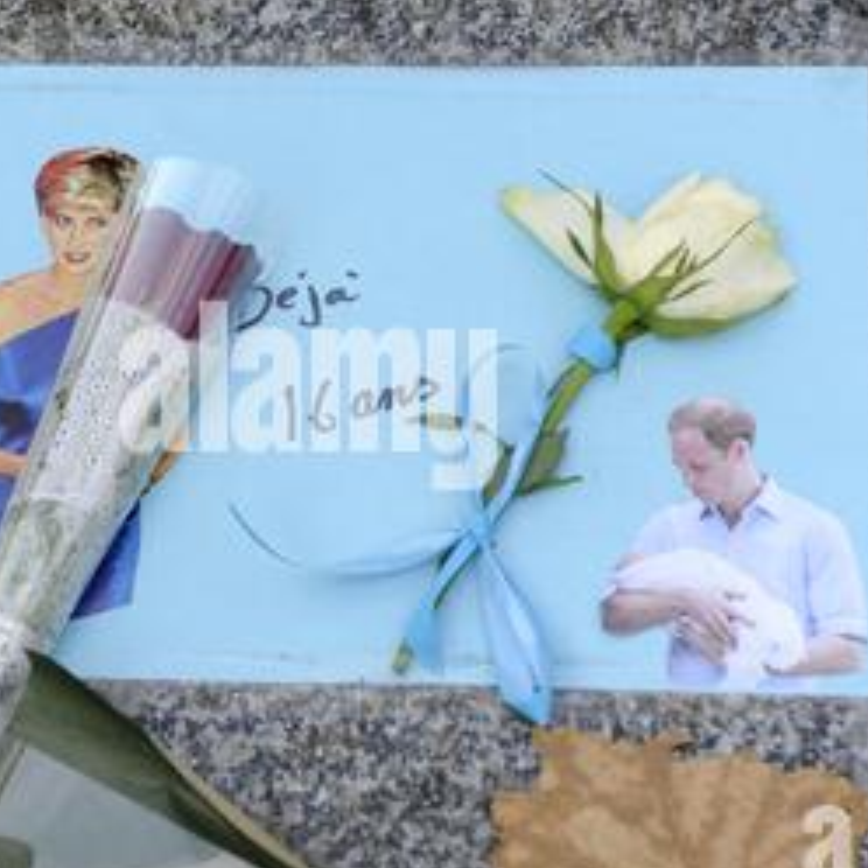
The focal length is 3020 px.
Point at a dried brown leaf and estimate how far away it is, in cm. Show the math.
Position in the image: (670, 838)
Edge pixels: (498, 838), (866, 831)
Apparent size = sqrt((866 - 498)^2 + (838 - 831)^2) = 368 px
Physical size ≈ 14.8 cm
Depth = focal length * physical size / apparent size = 3020 * 14.8 / 368 = 121.5 cm
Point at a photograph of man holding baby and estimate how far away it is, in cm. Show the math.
Position in the image: (740, 568)
Edge pixels: (670, 418), (796, 687)
Apparent size = sqrt((796 - 670)^2 + (687 - 418)^2) = 297 px
Physical size ≈ 12.3 cm
Depth = focal length * physical size / apparent size = 3020 * 12.3 / 297 = 125.1 cm
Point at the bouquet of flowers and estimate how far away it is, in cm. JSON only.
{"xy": [68, 509], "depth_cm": 125.1}
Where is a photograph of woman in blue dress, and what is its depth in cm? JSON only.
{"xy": [29, 365], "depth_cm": 129.3}
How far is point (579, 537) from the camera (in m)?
1.252
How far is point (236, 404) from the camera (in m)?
1.283
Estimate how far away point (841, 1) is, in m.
1.314
